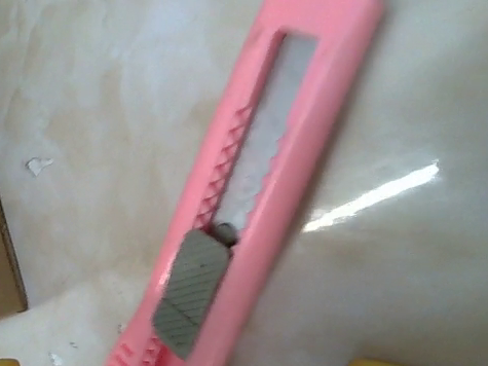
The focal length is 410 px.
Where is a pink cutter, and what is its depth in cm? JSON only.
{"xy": [312, 31], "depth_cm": 7.8}
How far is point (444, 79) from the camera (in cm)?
7.5
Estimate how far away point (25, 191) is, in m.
0.16
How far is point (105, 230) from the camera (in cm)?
13.7
